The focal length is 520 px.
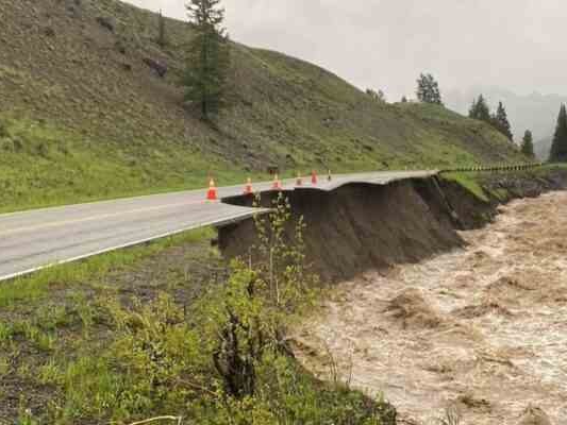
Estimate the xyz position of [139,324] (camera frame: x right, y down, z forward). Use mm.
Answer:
(-1646, 1321, 6421)

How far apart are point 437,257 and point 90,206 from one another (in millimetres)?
13117

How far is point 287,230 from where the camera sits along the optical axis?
649 inches

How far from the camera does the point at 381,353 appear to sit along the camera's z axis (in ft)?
35.5

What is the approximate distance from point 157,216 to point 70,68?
29.6 metres

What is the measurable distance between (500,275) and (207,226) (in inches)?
418

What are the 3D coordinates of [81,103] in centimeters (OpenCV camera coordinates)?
(-1272, -701, 3573)

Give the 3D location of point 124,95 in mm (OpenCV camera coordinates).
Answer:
(-11484, -8721, 40718)

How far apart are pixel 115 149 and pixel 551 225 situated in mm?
25606

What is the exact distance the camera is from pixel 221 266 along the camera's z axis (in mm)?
9990

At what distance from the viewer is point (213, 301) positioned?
6296 mm

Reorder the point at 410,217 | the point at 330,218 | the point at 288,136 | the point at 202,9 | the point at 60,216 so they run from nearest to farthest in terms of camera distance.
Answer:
1. the point at 60,216
2. the point at 330,218
3. the point at 410,217
4. the point at 202,9
5. the point at 288,136

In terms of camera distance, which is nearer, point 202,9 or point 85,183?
point 85,183

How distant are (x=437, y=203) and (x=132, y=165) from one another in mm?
16942

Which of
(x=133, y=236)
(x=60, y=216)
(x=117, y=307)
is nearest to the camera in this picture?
(x=117, y=307)

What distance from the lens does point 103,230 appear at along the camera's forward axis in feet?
40.1

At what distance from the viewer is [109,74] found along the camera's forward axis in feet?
140

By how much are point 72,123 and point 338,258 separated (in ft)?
71.2

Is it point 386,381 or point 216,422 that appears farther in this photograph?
point 386,381

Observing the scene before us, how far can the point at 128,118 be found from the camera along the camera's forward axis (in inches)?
1461

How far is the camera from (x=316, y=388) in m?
6.39

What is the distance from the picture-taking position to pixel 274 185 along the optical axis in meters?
23.4

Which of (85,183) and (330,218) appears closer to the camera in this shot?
(330,218)
